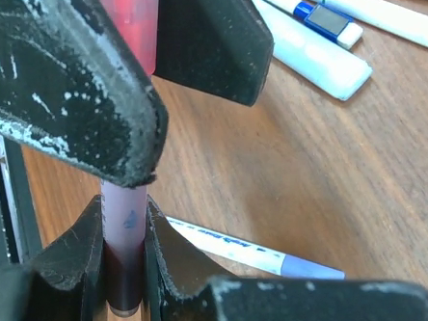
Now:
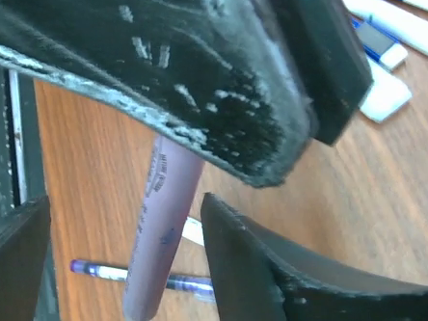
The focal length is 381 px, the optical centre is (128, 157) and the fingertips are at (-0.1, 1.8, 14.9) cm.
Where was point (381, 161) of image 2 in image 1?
[352, 138]
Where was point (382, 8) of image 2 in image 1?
out of view
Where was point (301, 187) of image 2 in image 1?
[278, 175]
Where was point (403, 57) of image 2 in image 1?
[359, 34]
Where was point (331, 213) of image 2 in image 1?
[311, 197]
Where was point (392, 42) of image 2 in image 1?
[347, 21]
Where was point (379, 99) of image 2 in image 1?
[341, 78]
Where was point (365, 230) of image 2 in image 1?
[346, 210]
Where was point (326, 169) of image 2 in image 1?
[300, 153]
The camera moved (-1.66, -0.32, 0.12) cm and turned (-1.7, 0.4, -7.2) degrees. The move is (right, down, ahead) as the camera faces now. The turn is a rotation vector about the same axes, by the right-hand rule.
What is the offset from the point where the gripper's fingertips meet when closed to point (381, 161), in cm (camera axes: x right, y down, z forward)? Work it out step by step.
Same point in image 1: (352, 138)
Lens distortion: small
Without the rotation = (352, 138) rotated by (1.7, -0.4, 7.2) degrees = (350, 155)
Parallax in x = 350 - 381 = -31 px
Pixels from centre = 350 - 128 = 222 px
Depth = (focal length · move right - pixels from centre · move ahead) / parallax = (381 · (-1.66) - 222 · 0.12) / (-31) = (-632.46 - 26.64) / (-31) = -659.1 / (-31) = 21.3 cm
Right of the camera ≈ 14.4 cm
Down from the camera ≈ 0.2 cm
From the fingertips = (right, down, depth) - fingertips = (14.4, 0.2, 21.3) - (-0.1, 1.8, 14.9) = (14.5, -1.6, 6.4) cm
Between the fingers? no
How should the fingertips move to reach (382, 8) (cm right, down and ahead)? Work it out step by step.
Same point in image 1: out of view, so can't triangulate
Depth by eye ≈ 21.6 cm
Right of the camera ≈ 14.7 cm
Down from the camera ≈ -8.6 cm
From the fingertips = (right, down, depth) - fingertips = (14.7, -8.6, 21.6) - (-0.1, 1.8, 14.9) = (14.8, -10.4, 6.7) cm
Between the fingers? no
